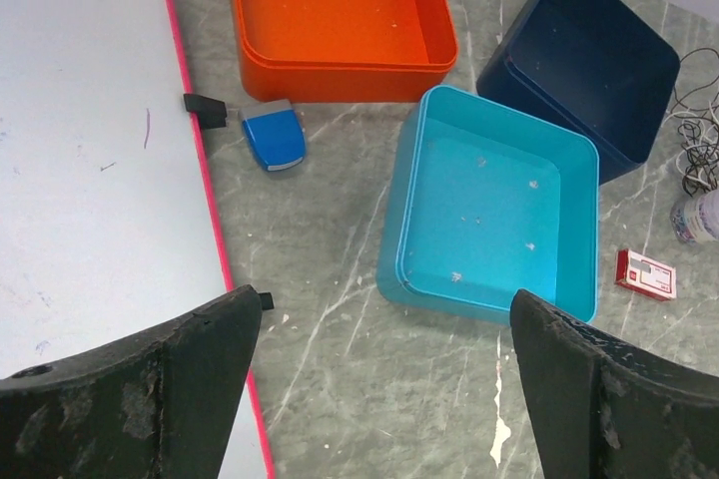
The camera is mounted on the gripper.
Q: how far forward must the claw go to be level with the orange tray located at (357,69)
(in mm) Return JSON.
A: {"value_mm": 247}
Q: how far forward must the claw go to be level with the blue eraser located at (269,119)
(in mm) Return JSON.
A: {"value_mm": 213}
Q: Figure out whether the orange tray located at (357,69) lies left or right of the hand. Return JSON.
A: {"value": "left"}
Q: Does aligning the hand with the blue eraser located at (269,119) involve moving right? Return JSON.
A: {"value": false}
